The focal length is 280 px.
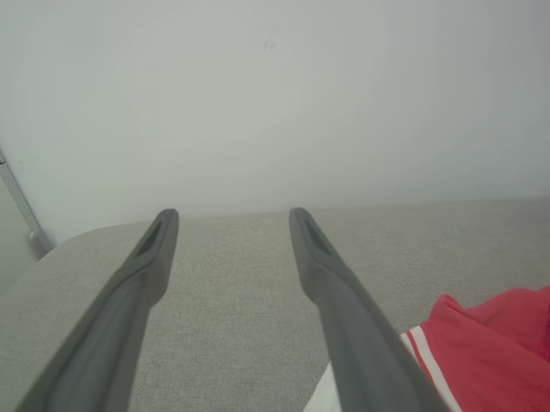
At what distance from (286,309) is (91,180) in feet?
2.104

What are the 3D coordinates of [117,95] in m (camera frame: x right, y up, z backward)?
(-0.342, 0.243, -0.571)

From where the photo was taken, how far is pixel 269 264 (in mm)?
362

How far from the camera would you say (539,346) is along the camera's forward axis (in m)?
0.222

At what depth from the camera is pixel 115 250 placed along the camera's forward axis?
0.414 metres

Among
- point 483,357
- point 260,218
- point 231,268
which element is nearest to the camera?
point 483,357

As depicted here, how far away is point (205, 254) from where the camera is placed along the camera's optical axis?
15.33 inches

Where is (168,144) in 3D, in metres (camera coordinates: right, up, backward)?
(-0.245, 0.143, -0.624)

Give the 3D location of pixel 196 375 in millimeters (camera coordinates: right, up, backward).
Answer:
(-66, -144, -234)

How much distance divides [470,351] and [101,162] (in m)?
0.750

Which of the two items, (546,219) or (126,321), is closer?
(126,321)

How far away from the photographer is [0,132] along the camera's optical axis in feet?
2.008

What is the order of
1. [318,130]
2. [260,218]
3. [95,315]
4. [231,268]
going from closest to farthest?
[95,315] → [231,268] → [260,218] → [318,130]

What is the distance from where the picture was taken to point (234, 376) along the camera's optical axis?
0.233m

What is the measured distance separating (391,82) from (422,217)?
0.292 metres

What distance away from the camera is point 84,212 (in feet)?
2.377

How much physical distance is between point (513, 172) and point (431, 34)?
0.371 m

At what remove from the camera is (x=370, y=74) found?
1.821ft

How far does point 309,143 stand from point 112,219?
56.2 centimetres

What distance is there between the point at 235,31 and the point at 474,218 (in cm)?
50.8

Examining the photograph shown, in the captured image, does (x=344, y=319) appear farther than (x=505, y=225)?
No

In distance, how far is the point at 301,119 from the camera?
59.6 centimetres
